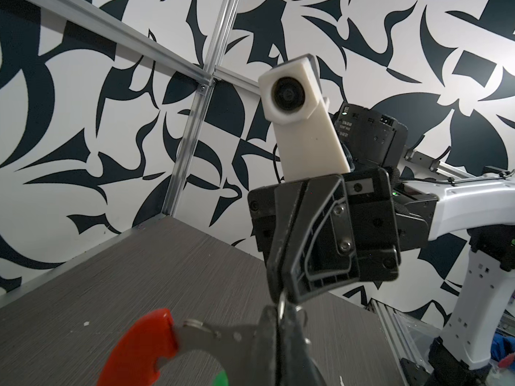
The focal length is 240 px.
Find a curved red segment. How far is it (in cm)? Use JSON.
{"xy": [133, 345], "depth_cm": 10.0}
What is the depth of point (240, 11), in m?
0.696
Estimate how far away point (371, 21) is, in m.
0.654
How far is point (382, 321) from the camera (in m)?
0.717
